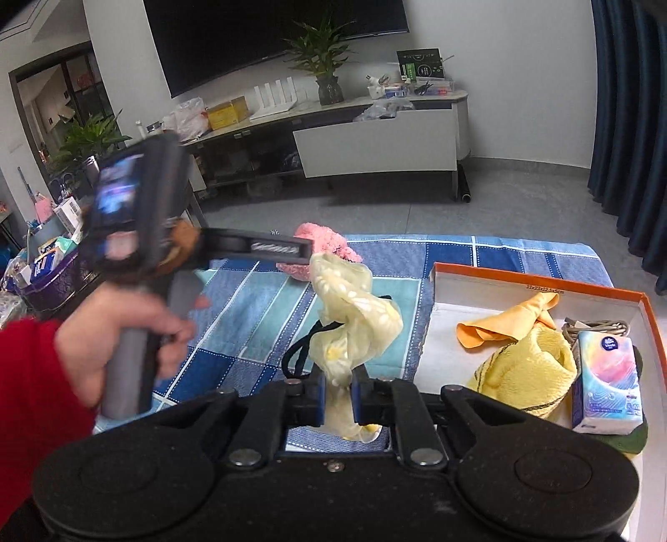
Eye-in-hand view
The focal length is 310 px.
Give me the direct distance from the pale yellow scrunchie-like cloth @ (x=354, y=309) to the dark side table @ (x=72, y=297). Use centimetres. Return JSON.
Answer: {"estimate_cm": 53.0}
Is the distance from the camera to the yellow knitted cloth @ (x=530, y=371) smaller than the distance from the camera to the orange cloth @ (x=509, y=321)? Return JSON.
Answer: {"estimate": true}
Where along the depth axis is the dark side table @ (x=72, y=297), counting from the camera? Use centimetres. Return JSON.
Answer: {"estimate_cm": 39.2}
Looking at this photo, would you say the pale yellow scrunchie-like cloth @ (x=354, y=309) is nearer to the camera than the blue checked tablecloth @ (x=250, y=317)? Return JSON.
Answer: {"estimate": true}
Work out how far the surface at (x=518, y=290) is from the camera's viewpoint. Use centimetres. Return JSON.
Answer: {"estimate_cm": 24.8}
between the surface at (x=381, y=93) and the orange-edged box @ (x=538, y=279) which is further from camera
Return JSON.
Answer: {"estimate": "surface at (x=381, y=93)"}
